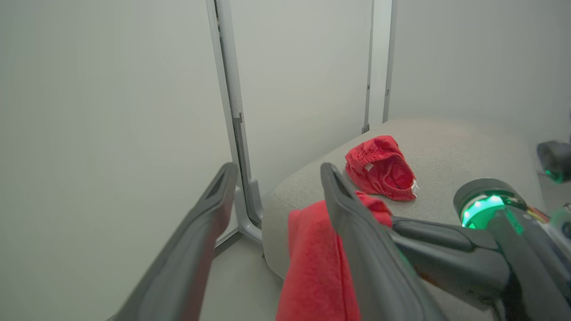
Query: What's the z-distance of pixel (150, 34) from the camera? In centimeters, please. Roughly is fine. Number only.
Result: 49
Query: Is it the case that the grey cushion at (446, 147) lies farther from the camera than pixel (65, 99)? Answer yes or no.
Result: yes
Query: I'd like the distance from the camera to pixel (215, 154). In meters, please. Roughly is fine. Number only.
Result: 0.69
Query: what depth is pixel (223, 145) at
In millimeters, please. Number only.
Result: 708
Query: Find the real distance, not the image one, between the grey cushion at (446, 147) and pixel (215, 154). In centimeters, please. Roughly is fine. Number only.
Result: 72
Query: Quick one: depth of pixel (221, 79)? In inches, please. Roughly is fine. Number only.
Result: 26
